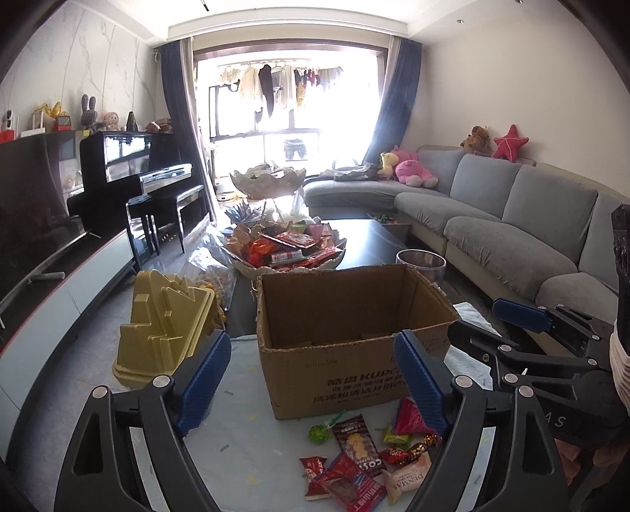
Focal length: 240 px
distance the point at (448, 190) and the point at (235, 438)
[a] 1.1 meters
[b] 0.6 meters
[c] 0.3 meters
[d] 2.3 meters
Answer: [d]
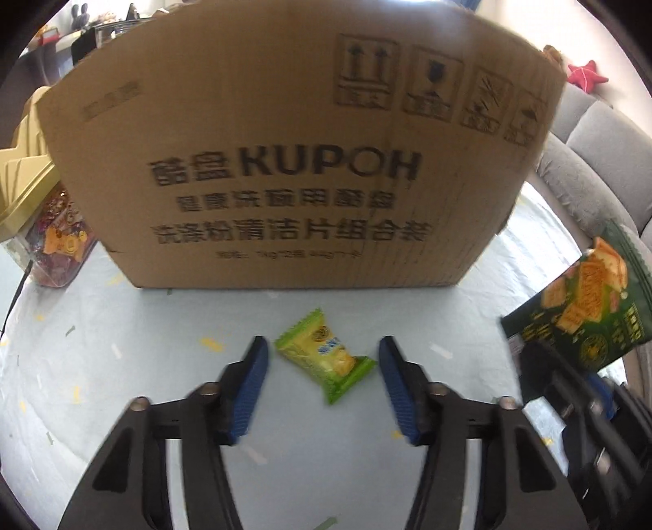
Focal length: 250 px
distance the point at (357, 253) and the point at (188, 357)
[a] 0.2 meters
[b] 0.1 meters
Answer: [b]
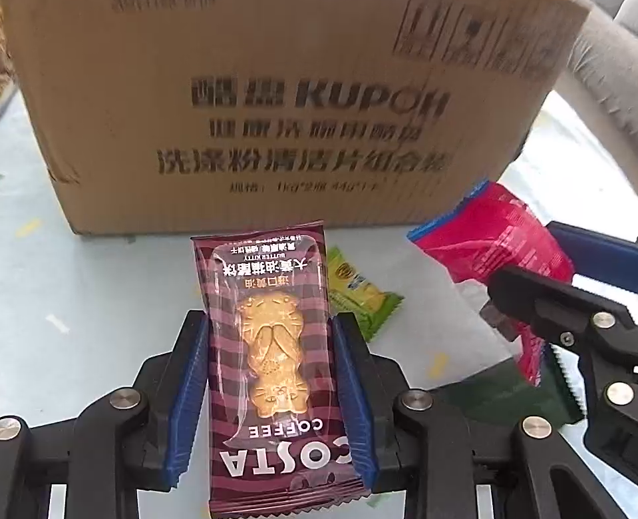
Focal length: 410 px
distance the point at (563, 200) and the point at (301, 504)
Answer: 0.3 meters
